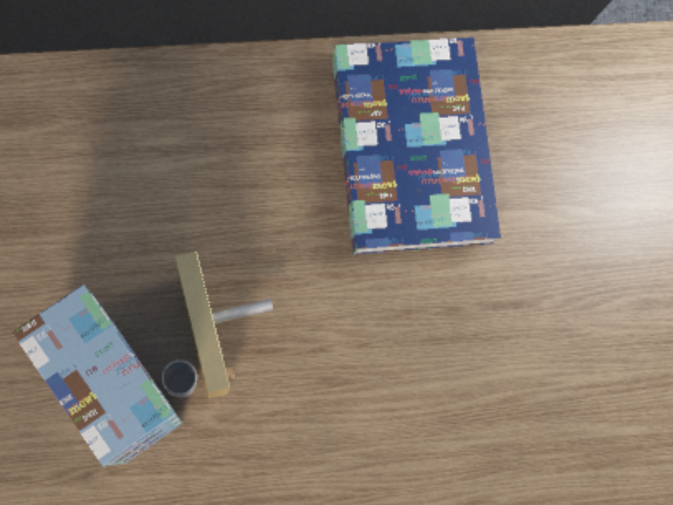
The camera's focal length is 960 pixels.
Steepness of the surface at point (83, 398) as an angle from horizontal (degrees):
0
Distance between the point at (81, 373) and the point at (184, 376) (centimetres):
23.4
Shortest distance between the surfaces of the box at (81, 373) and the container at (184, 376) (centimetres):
0.6
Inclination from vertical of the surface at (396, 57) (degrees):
90
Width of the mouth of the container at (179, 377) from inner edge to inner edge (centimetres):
3.0
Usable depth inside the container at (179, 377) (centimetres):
5.8
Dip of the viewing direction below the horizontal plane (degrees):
76
